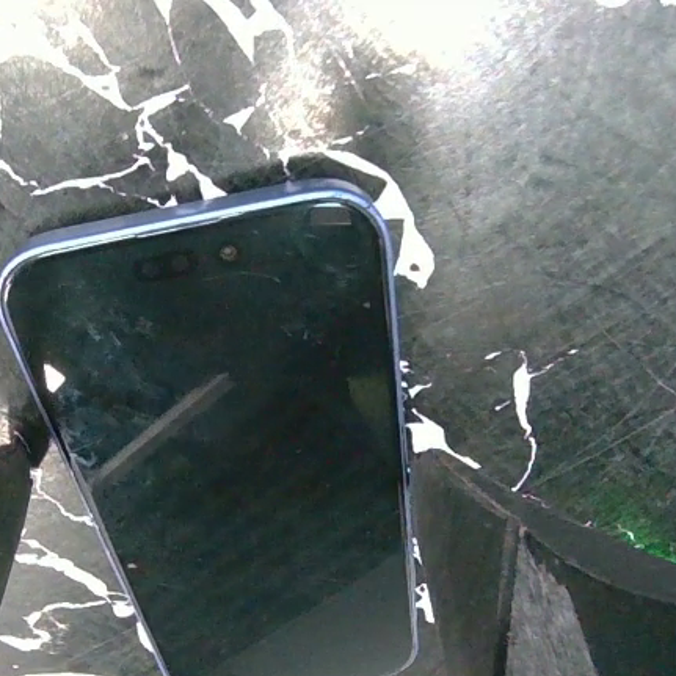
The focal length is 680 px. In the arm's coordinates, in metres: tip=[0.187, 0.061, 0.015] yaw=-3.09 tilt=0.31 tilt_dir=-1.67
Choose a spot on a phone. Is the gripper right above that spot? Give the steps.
Phone: pixel (203, 322)
Going straight down, the gripper lands at: (216, 463)
Error right in the picture ~ -0.001 m
Error up in the picture ~ 0.035 m
Picture right, in the arm's axes = (cos(yaw), sin(yaw)) = (cos(-3.09), sin(-3.09)) = (-0.999, -0.052)
Picture up, in the arm's axes = (-sin(yaw), cos(yaw)) = (0.052, -0.999)
Move = error right * picture right + error up * picture up = -0.001 * (-0.999, -0.052) + 0.035 * (0.052, -0.999) = (0.003, -0.035) m
New position = tip + move = (0.187, 0.061) + (0.003, -0.035) = (0.190, 0.026) m
Distance to move = sqrt(0.003**2 + (-0.035)**2) = 0.035 m
Lined up (within 0.02 m)? 0.035 >= 0.02, so no
